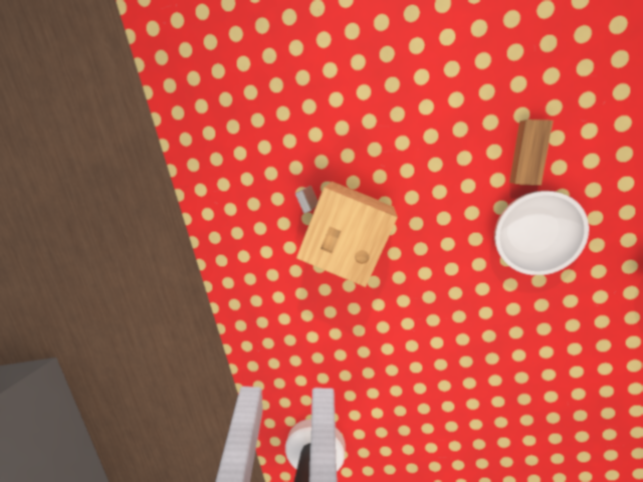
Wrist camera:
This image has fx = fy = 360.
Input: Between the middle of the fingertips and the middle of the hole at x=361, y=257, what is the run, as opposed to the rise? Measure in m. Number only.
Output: 0.032
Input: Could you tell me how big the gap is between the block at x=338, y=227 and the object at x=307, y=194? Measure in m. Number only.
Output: 0.005
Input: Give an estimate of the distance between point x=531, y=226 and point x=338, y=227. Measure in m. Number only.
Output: 0.240
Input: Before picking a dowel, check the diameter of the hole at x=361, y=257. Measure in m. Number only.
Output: 0.016
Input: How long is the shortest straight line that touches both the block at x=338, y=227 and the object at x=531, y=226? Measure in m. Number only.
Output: 0.120
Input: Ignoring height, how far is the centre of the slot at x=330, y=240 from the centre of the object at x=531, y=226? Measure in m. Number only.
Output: 0.238
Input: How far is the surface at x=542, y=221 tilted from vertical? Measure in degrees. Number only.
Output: 90
